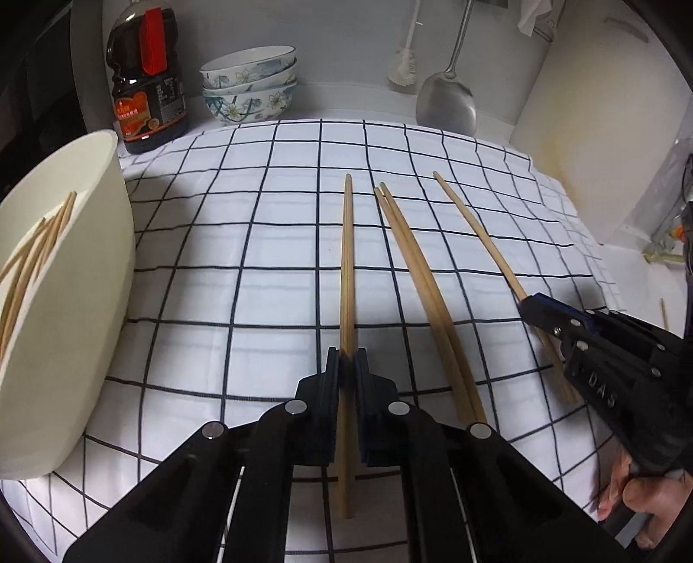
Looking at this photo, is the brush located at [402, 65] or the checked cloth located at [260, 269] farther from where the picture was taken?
brush
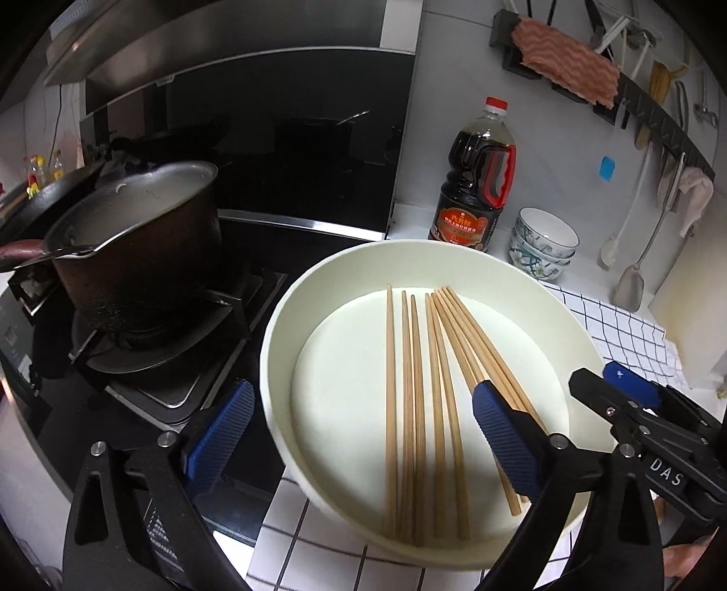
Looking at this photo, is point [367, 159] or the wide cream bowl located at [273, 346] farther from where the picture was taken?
point [367, 159]
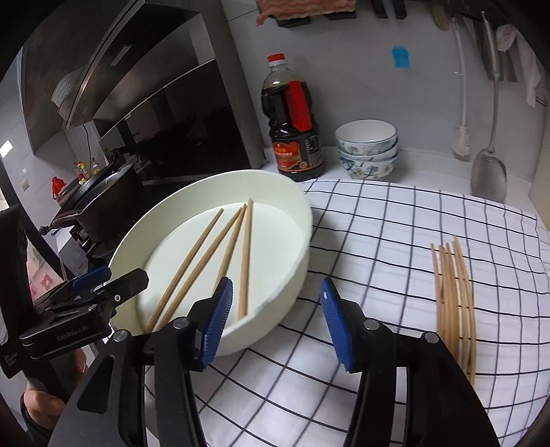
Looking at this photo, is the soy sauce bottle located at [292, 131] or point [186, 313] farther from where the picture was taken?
soy sauce bottle located at [292, 131]
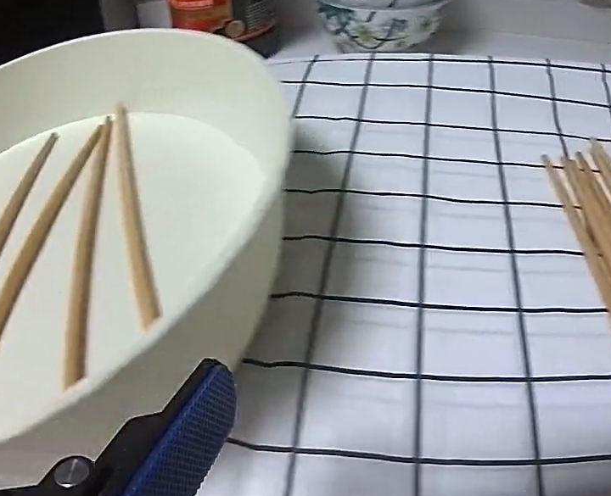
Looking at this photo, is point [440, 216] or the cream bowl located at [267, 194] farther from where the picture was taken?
point [440, 216]
